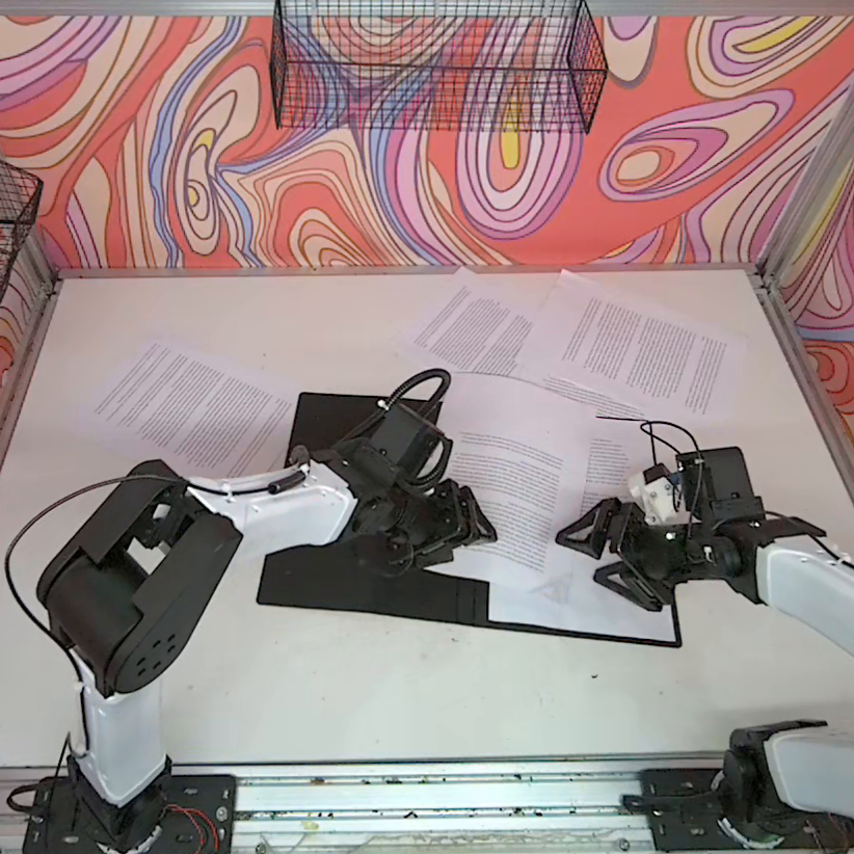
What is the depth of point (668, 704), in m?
0.831
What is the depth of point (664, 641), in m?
0.851
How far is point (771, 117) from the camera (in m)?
1.090
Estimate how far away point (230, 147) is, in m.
1.103
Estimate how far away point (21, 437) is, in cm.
104.2
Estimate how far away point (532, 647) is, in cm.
86.5
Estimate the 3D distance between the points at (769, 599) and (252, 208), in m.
0.872
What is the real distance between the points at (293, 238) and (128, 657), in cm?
85.0
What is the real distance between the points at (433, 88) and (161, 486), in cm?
72.9
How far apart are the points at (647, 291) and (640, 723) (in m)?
0.666
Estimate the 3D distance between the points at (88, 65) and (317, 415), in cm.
55.5
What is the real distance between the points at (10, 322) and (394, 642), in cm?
75.7
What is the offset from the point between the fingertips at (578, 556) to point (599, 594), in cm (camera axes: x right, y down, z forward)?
2.4, 4.3, -0.6
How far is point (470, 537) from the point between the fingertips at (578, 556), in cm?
16.3
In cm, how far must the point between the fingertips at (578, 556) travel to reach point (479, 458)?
17.5
